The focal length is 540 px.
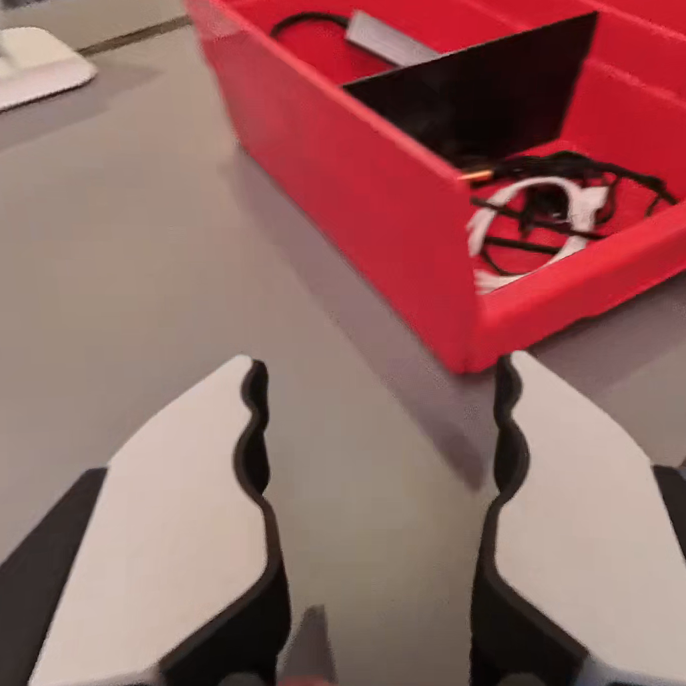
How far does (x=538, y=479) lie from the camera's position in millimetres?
83

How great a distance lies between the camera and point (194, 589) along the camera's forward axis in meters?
0.07

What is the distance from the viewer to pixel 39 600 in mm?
69

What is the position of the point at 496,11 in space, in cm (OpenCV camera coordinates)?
(11.0, -22.7, 39.3)

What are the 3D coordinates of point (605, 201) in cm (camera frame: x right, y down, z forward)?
(15.0, -7.8, 30.1)

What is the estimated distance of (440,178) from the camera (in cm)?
16.8

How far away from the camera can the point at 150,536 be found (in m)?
0.08

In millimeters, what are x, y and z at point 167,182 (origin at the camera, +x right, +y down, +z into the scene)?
(-112, -102, 378)

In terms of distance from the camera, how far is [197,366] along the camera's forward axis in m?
0.26

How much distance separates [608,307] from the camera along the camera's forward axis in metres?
0.24

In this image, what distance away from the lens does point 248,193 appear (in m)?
0.36

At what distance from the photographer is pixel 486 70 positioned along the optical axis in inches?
12.18
